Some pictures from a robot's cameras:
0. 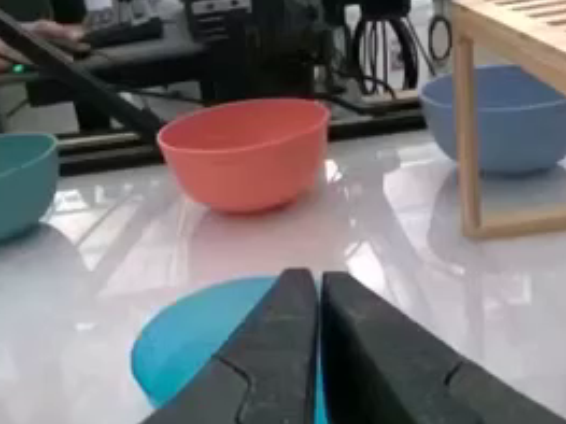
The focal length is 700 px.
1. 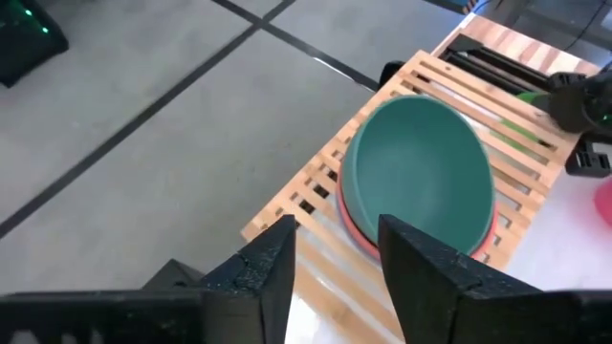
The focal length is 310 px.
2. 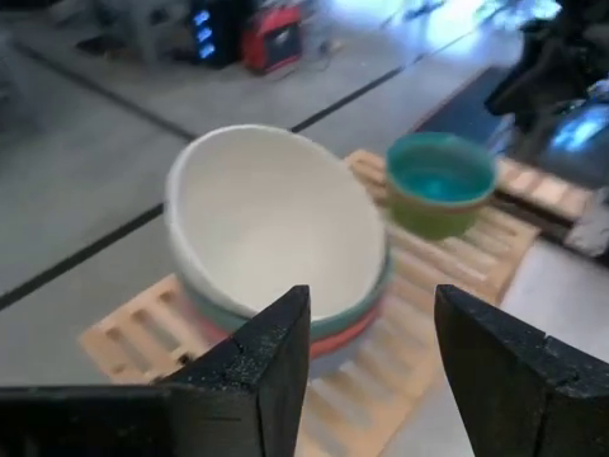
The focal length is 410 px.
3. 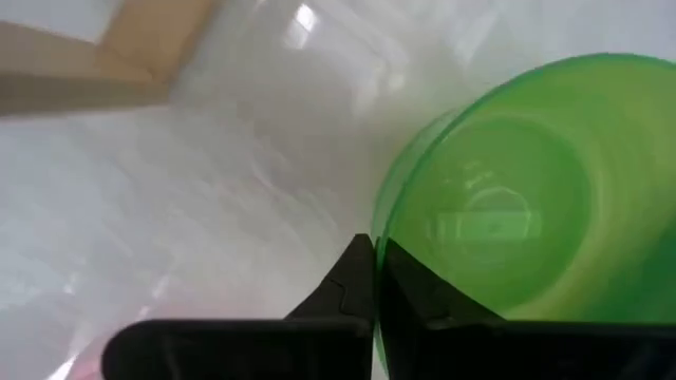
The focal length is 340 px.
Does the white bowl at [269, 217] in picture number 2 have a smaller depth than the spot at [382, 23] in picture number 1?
yes
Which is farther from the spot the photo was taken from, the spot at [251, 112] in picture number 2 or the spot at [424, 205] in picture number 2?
the spot at [251, 112] in picture number 2
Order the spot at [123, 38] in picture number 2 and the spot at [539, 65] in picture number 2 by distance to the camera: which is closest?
the spot at [539, 65] in picture number 2
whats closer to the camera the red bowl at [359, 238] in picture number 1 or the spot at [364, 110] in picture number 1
the red bowl at [359, 238] in picture number 1
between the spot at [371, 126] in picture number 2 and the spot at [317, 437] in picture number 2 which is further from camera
the spot at [371, 126] in picture number 2
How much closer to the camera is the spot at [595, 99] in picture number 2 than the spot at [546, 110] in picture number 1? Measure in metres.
0.11 m
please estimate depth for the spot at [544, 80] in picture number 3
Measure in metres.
~0.11 m
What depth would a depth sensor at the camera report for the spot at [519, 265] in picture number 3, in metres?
~0.15 m
